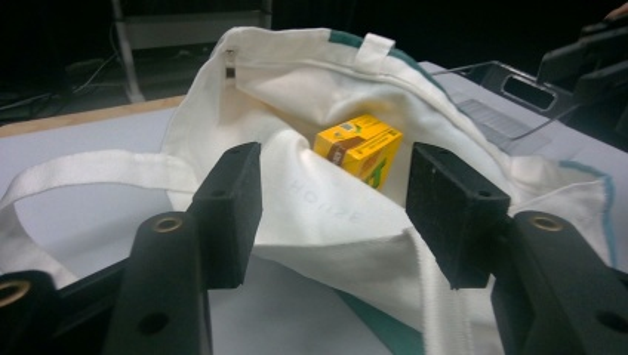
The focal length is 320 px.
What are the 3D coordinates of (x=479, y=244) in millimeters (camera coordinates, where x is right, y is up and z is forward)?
(40, -16, 78)

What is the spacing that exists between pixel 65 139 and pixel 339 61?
317 millimetres

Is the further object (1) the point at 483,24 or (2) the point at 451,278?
(1) the point at 483,24

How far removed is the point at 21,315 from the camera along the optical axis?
53 millimetres

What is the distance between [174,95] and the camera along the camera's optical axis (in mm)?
1753

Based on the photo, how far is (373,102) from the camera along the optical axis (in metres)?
0.265

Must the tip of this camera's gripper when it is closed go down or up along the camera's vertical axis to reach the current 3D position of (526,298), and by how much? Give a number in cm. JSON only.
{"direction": "down", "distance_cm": 2.9}

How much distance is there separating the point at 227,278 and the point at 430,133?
0.736 feet

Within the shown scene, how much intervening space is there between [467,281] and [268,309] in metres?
0.189

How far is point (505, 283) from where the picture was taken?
73mm

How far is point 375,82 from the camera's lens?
259 millimetres

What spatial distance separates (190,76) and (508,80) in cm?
183.2

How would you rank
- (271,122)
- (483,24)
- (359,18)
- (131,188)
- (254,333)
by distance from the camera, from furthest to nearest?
(359,18) > (483,24) > (131,188) > (271,122) > (254,333)

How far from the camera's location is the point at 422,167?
0.098 meters

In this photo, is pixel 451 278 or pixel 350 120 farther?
pixel 350 120

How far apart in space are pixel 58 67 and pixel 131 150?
1479 mm

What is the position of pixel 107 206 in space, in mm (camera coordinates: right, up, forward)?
(-189, -26, 292)

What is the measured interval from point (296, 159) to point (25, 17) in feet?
5.462

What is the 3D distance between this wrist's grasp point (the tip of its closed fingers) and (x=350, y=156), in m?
0.124

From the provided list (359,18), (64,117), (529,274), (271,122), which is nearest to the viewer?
(529,274)

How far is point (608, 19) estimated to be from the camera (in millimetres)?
283

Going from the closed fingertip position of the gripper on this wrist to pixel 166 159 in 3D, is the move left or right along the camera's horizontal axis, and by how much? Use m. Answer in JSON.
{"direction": "left", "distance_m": 0.109}

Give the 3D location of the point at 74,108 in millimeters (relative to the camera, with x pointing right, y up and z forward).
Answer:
(-1138, 329, 1516)

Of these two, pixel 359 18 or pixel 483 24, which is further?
pixel 359 18

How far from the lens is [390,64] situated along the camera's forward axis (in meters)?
0.256

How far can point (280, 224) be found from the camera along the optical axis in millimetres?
190

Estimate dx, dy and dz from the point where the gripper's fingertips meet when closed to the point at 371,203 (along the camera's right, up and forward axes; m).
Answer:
(0.030, -0.020, 0.086)
